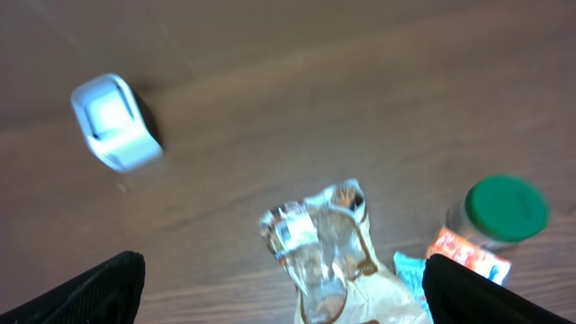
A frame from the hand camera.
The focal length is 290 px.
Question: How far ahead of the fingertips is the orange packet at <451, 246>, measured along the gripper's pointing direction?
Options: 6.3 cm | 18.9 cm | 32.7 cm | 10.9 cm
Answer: 18.9 cm

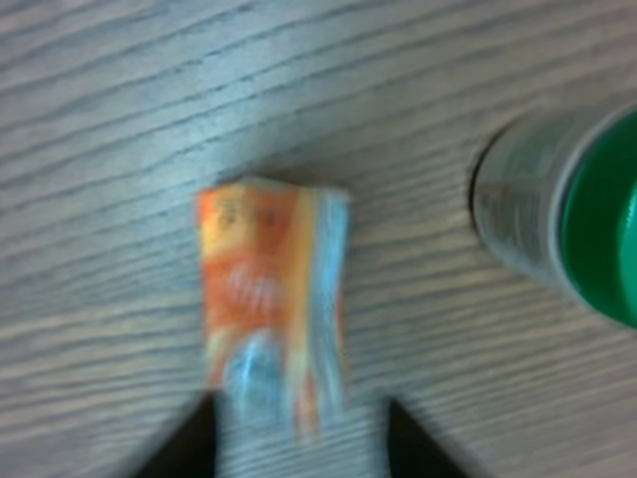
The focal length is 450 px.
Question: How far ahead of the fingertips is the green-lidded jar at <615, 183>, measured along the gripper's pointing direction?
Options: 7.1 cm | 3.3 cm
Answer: 3.3 cm

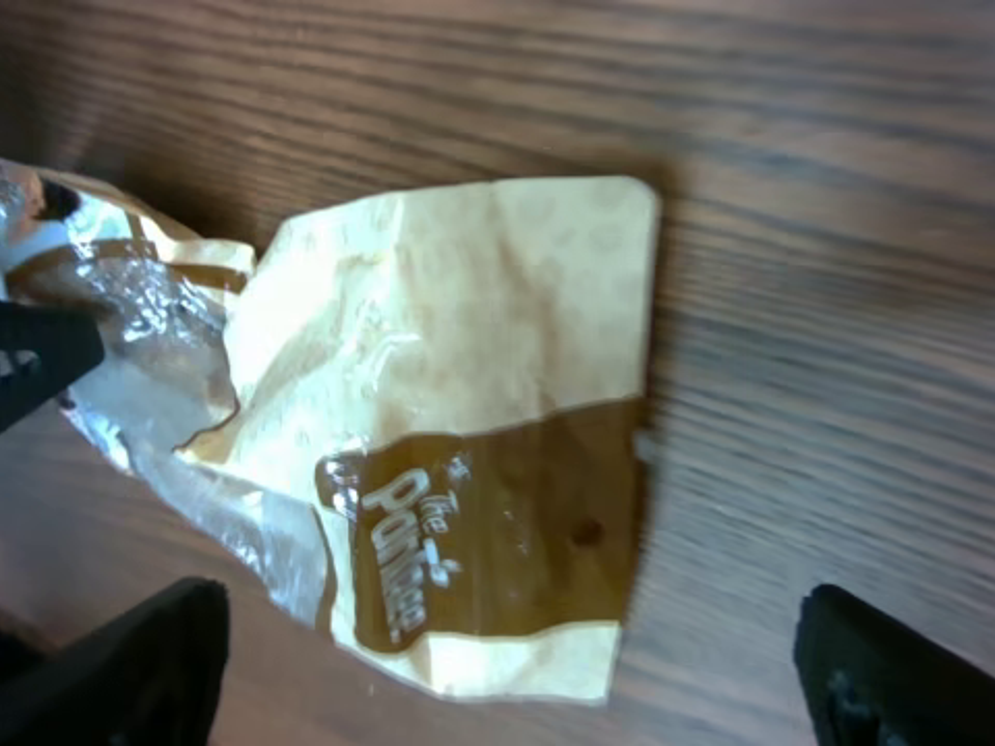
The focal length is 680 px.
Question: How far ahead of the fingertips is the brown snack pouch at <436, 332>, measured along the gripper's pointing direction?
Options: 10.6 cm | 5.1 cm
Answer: 5.1 cm

